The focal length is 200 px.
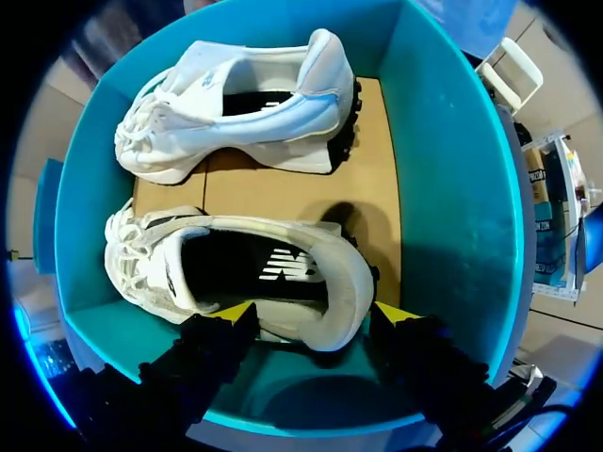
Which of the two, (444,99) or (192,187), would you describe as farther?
(192,187)

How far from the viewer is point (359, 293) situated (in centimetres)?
6.7

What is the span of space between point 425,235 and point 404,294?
6.9 centimetres

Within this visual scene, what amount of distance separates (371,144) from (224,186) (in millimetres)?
163

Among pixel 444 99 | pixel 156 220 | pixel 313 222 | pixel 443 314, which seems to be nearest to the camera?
pixel 444 99

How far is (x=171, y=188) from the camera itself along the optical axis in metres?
0.194

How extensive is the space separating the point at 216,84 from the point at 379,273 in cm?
20.9

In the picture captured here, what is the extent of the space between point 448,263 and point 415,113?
123 millimetres

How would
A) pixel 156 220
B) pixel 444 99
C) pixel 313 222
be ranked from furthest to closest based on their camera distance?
pixel 313 222, pixel 156 220, pixel 444 99

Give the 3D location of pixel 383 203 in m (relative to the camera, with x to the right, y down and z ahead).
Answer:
(0.069, -0.028, 0.189)

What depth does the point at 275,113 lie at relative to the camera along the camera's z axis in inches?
4.02

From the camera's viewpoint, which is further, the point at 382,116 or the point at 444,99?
the point at 382,116

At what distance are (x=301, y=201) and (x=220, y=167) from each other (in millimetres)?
100

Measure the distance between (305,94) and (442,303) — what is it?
160mm

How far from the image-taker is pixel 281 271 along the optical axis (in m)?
0.145

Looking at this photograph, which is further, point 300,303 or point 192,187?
point 192,187

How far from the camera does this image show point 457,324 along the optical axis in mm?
90

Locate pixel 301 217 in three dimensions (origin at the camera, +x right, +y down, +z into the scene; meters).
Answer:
(-0.012, -0.014, 0.190)

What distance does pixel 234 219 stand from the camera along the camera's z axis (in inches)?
3.94

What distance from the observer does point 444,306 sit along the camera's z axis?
109mm

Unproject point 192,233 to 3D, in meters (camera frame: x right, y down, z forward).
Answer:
(-0.065, 0.001, 0.092)

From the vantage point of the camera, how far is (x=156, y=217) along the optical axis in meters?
0.135

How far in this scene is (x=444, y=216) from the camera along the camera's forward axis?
114mm
